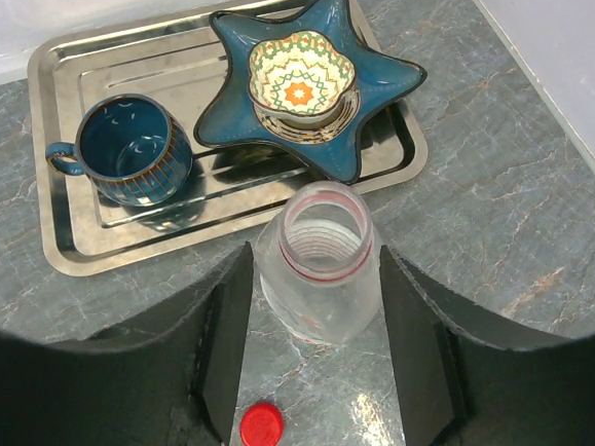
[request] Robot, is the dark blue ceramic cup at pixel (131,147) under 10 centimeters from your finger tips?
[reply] No.
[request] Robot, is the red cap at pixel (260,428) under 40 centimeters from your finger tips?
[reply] Yes.
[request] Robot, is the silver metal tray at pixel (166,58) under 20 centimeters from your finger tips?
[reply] No.
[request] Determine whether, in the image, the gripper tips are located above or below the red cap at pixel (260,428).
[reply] Above.
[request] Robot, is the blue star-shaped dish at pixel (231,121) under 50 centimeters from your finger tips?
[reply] Yes.
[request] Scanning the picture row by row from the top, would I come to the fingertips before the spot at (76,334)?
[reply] Yes.
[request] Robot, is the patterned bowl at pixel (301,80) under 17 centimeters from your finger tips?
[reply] No.
